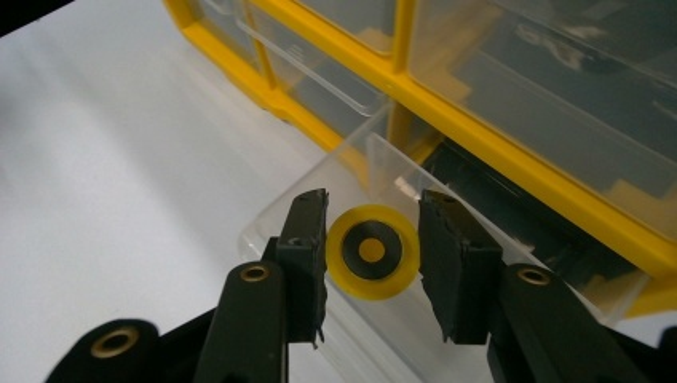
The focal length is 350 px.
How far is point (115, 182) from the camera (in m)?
0.277
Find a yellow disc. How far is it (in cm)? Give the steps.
Location: (384, 288)
Opposite edges: (372, 205), (372, 299)
Size in pixels = 299 - 205 = 94 px
Physical size ≈ 2.5 cm
Distance from the camera = focal length · physical size / size in pixels = 350 · 2.5 / 94 = 9.3 cm
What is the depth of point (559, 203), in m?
0.125
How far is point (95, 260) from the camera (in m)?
0.248
